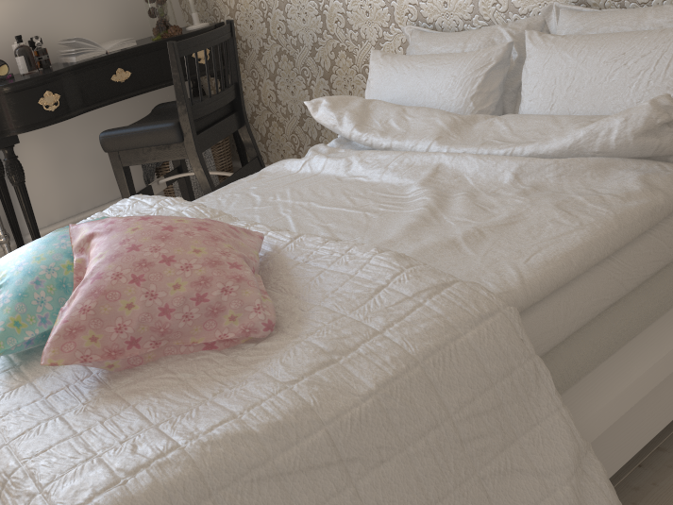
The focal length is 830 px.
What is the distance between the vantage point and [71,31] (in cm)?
349

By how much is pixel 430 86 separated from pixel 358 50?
2.48 feet

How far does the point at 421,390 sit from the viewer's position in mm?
1140

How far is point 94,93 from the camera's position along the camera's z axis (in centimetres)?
321

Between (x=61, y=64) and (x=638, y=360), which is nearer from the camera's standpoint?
(x=638, y=360)

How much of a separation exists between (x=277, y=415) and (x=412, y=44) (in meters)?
1.74

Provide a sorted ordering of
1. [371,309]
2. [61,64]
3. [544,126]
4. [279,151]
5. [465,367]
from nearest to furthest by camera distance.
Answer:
[465,367]
[371,309]
[544,126]
[61,64]
[279,151]

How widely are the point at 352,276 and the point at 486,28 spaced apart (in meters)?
1.26

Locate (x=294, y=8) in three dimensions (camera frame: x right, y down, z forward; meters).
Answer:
(-0.16, -0.95, 3.15)

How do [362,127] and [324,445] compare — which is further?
[362,127]

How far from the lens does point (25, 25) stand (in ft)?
11.0

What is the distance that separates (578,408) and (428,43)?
4.64ft

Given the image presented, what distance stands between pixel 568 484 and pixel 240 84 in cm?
225

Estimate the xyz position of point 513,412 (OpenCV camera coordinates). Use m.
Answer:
(0.24, 0.22, 1.20)

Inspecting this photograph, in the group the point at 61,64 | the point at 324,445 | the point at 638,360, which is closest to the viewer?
the point at 324,445

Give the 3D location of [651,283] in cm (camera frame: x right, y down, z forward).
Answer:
(57, 5, 156)

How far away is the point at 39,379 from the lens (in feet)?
4.34

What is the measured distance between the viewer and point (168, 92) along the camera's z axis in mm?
3830

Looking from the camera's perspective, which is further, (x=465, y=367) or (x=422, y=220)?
(x=422, y=220)

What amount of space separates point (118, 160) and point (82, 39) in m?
0.67

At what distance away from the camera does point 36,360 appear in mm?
1396

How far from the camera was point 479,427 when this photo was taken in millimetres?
1170

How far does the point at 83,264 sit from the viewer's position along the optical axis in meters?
1.42
